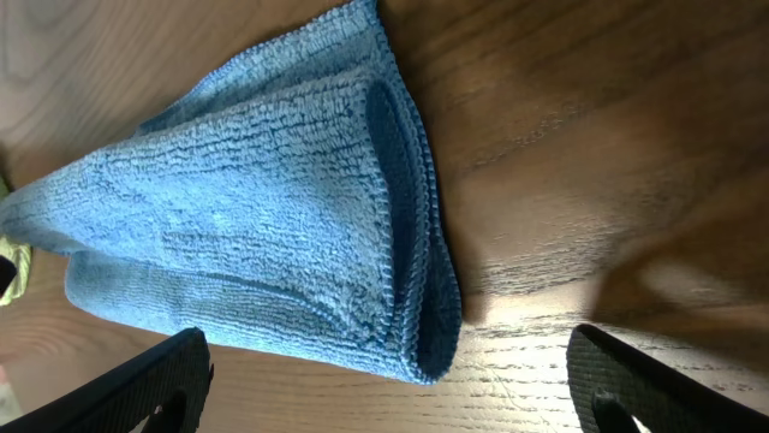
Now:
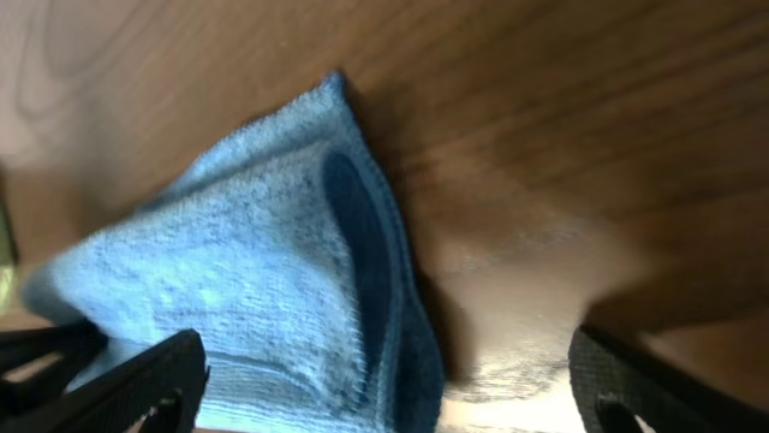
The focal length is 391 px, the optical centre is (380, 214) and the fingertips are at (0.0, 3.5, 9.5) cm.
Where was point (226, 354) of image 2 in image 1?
[239, 278]
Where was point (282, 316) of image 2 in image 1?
[302, 246]
